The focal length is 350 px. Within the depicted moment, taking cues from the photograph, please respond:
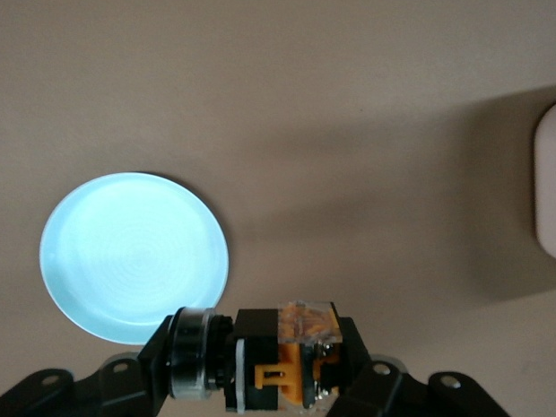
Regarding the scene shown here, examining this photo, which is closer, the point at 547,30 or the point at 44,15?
the point at 44,15

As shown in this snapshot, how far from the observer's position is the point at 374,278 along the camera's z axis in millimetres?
414

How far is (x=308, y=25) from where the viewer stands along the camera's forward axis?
35.2 cm

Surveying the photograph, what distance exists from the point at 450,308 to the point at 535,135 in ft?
0.753

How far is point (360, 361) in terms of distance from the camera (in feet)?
0.388

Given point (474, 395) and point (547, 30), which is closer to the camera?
point (474, 395)

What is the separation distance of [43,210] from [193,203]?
152 millimetres

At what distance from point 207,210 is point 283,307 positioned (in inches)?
8.94

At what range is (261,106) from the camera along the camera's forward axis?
1.185ft

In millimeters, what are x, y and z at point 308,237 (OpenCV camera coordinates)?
(34, 33, 394)

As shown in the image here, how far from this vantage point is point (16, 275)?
0.361m

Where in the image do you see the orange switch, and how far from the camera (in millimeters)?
[282,358], 121 millimeters

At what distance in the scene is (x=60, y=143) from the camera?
0.343m

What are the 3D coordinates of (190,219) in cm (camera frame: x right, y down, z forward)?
(-9.2, 1.1, 36.5)

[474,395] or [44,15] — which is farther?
[44,15]

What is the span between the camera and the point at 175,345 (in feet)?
0.412

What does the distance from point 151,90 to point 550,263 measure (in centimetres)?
52.3

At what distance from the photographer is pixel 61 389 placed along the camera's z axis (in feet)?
0.329
